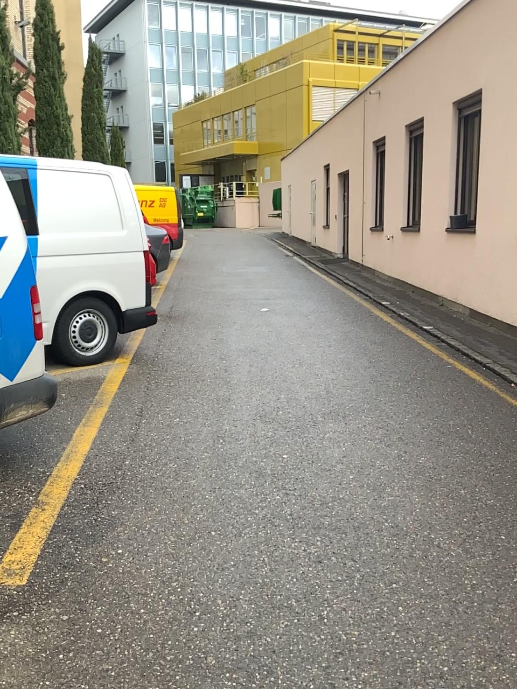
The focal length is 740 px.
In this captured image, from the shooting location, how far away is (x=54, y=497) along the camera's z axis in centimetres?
384

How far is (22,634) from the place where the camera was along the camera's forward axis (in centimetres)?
264

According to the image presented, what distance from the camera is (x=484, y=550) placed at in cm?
334

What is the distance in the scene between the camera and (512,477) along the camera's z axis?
4.29 meters

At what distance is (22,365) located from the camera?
4044 mm

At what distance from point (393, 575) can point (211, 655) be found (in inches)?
36.7

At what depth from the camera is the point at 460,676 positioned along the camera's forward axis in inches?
95.2

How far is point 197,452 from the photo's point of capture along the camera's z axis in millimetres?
4534

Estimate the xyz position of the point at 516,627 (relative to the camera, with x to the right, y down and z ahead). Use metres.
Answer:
(0.96, 1.05, 2.72)

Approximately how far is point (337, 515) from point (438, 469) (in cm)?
96

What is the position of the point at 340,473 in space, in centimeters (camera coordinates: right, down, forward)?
(48, 75, 427)

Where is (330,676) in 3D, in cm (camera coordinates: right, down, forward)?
(24, 110, 242)

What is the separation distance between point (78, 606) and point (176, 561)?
511 millimetres

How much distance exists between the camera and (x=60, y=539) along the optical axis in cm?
340

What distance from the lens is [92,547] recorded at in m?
3.33
